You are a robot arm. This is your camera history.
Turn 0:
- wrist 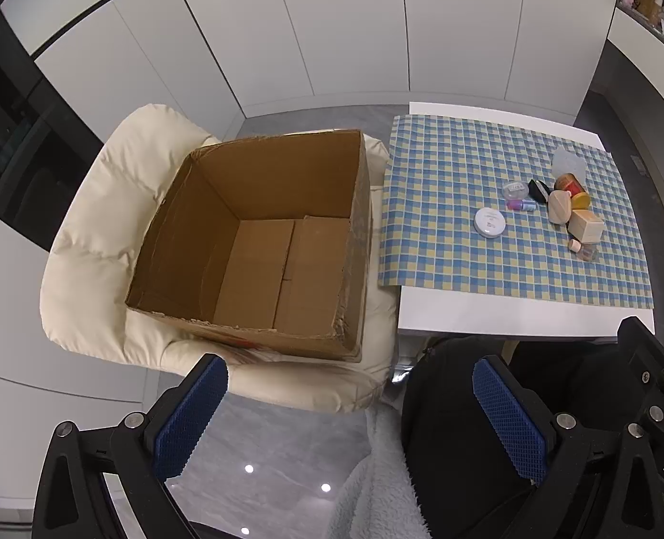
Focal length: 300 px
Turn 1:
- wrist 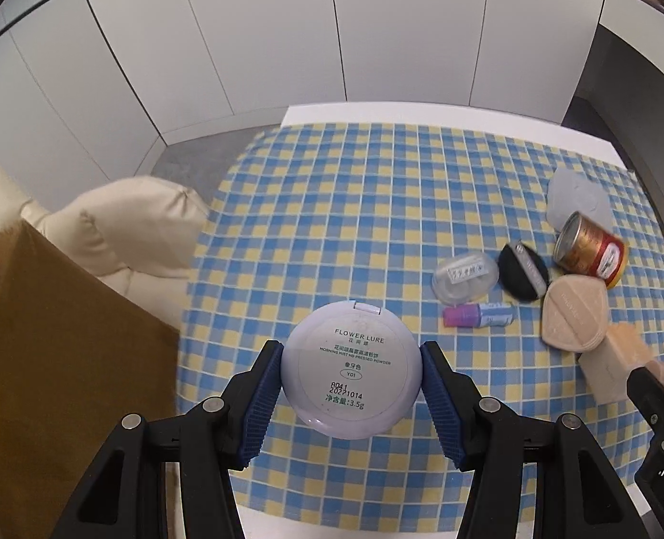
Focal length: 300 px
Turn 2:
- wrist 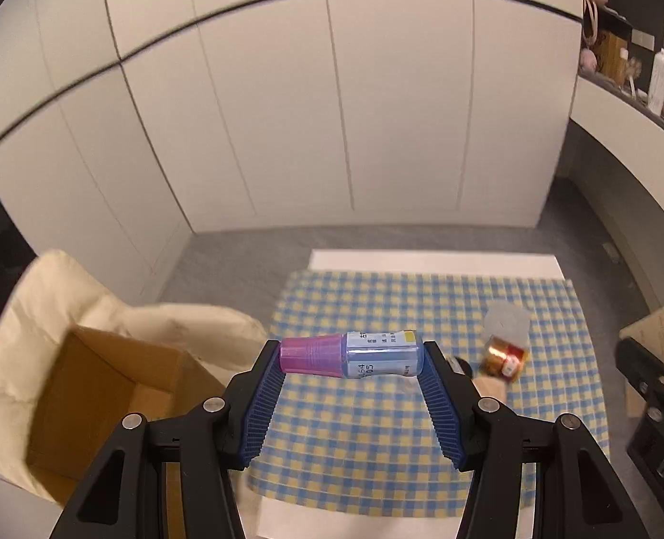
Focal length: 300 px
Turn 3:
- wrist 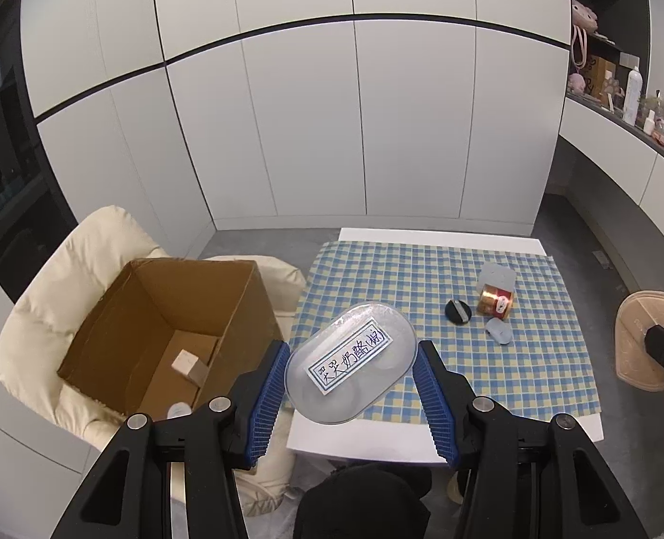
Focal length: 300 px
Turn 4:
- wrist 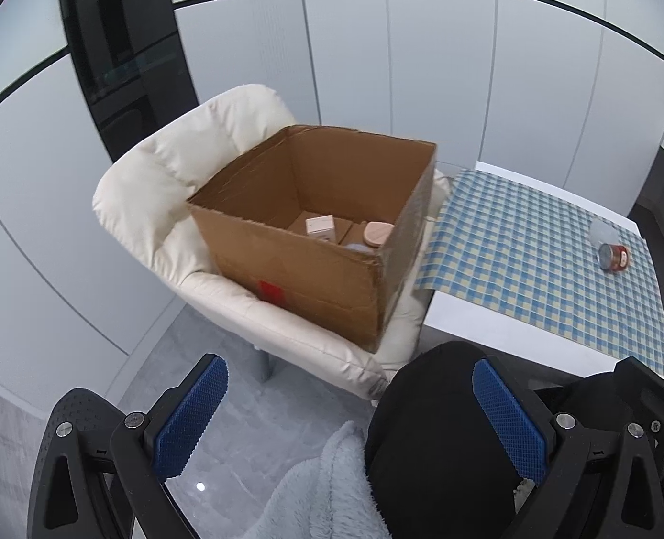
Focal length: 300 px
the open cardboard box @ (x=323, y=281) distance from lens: 34.9cm.
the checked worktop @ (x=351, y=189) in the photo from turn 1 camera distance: 28.9cm.
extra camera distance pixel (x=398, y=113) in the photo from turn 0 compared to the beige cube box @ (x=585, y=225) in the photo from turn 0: 85.9cm.
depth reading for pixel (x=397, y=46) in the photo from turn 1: 73.1cm.
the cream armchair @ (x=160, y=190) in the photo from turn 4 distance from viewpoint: 44.0cm.
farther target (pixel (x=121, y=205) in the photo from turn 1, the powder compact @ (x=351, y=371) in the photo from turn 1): Pixel (x=121, y=205) in the photo from turn 1.
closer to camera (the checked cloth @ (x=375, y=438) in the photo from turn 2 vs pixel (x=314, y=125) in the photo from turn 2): The checked cloth @ (x=375, y=438) in the photo from turn 2.
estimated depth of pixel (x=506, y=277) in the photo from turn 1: 21.5cm.
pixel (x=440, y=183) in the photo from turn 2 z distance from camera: 110.4cm.
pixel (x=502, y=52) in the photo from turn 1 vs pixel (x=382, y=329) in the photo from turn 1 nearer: Pixel (x=382, y=329) in the photo from turn 1.
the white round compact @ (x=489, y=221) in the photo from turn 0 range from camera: 44.0cm.
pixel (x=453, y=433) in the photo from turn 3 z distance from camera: 6.4cm.
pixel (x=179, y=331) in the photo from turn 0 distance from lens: 44.5cm.
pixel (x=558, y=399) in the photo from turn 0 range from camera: 36.4cm.
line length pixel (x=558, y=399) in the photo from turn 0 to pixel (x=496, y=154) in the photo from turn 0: 49.4cm.
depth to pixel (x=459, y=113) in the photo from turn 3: 99.3cm.
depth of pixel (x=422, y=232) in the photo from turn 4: 51.5cm.
